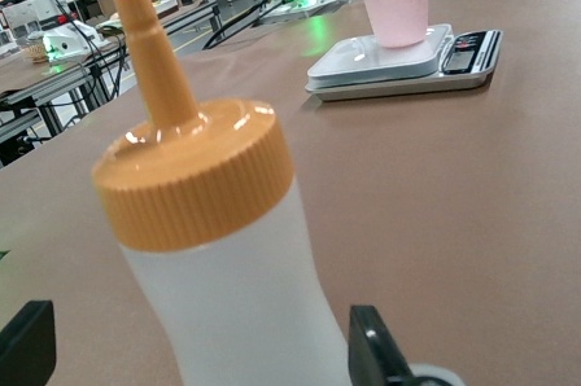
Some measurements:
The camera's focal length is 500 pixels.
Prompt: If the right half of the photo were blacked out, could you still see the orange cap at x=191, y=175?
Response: yes

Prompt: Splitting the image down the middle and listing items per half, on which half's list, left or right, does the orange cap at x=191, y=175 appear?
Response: left

